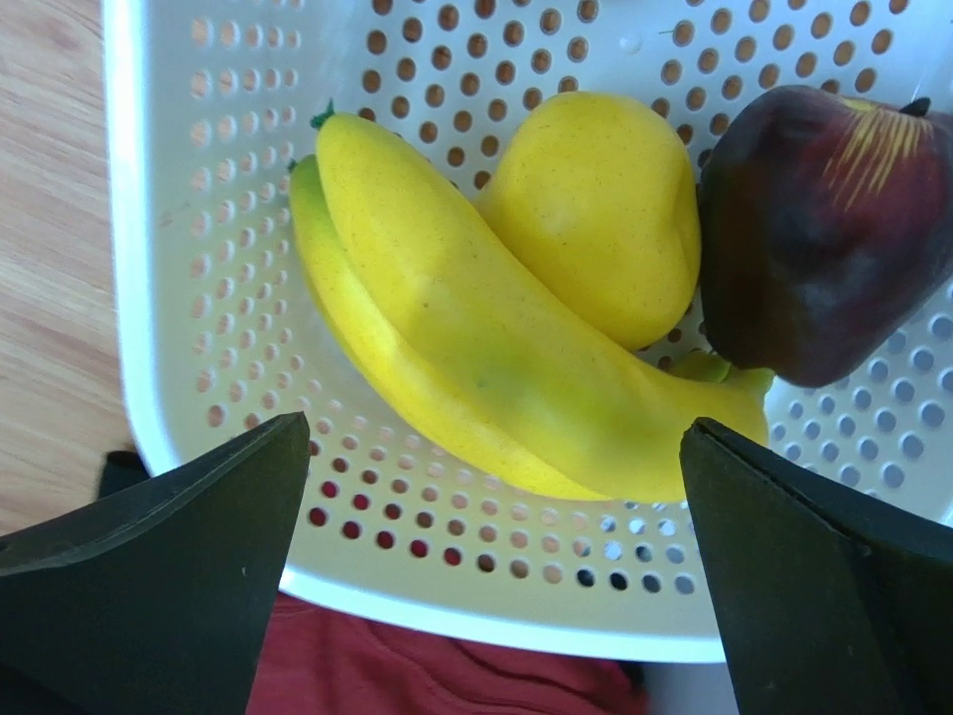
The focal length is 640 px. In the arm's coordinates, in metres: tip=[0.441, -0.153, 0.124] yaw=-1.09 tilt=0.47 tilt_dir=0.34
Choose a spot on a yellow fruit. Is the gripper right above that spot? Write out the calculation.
Yellow fruit: pixel (586, 200)
Spot straight below the gripper: (486, 401)
Error right in the picture: about 0.028 m
Error up in the picture: about 0.046 m
Picture right, in the arm's axes = (cos(yaw), sin(yaw)) = (cos(-1.09), sin(-1.09)) = (0.462, -0.887)
Picture up, in the arm's axes = (-sin(yaw), cos(yaw)) = (0.887, 0.462)
Move = error right * picture right + error up * picture up = 0.028 * (0.462, -0.887) + 0.046 * (0.887, 0.462) = (0.054, -0.004) m
New position = tip + move = (0.441, -0.153) + (0.054, -0.004) = (0.495, -0.157) m
Distance to move = sqrt(0.054^2 + (-0.004)^2) = 0.054 m
Lined up (within 0.02 m)? 0.054 >= 0.02, so no
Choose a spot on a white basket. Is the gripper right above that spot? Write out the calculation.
White basket: pixel (472, 559)
Spot straight below the gripper: (486, 401)
Error right in the picture: about -0.004 m
Error up in the picture: about -0.078 m
Picture right, in the arm's axes = (cos(yaw), sin(yaw)) = (cos(-1.09), sin(-1.09)) = (0.462, -0.887)
Picture up, in the arm's axes = (-sin(yaw), cos(yaw)) = (0.887, 0.462)
Move = error right * picture right + error up * picture up = -0.004 * (0.462, -0.887) + (-0.078) * (0.887, 0.462) = (-0.071, -0.032) m
New position = tip + move = (0.441, -0.153) + (-0.071, -0.032) = (0.370, -0.185) m
Distance to move = sqrt((-0.071)^2 + (-0.032)^2) = 0.078 m
Lined up (within 0.02 m)? 0.078 >= 0.02, so no
